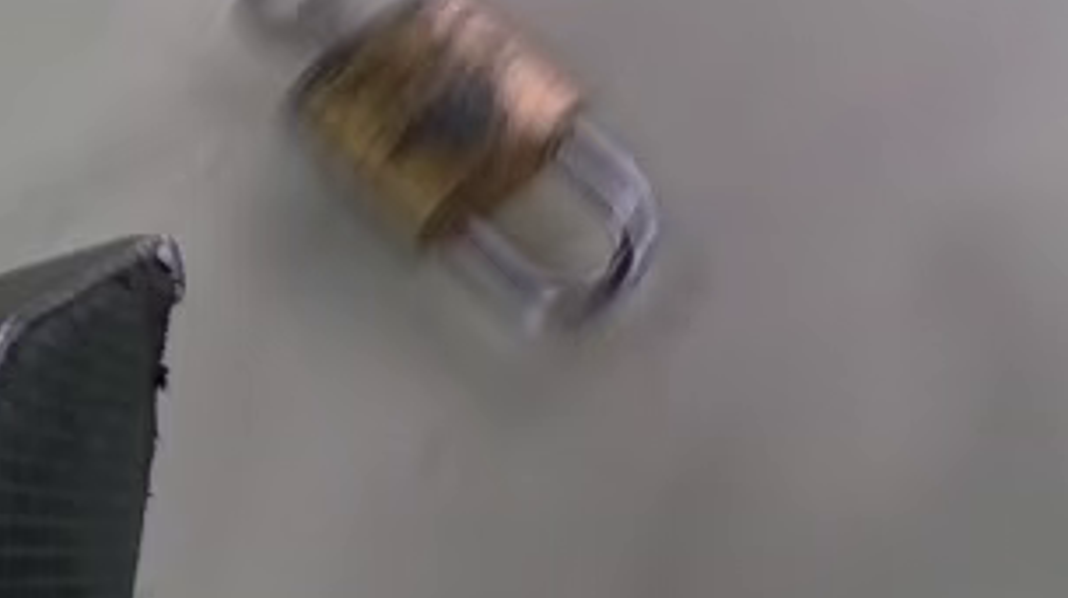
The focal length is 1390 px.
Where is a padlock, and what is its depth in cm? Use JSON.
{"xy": [425, 96], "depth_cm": 14.8}
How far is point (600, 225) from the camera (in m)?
0.14
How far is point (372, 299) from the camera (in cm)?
14.1
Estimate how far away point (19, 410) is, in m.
0.07
